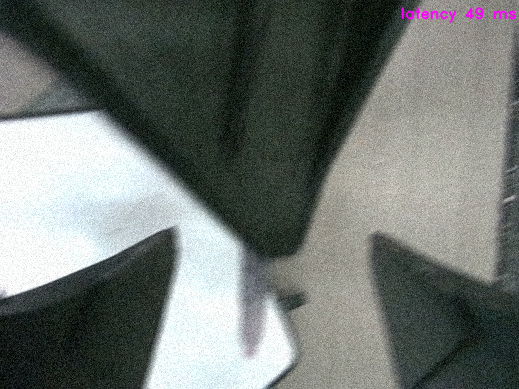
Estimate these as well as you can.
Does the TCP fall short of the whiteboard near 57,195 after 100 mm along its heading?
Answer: No.
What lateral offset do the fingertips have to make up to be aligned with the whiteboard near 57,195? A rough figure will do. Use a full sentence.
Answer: The left/right displacement of the whiteboard near 57,195 relative to the tool tip is 163 mm left.
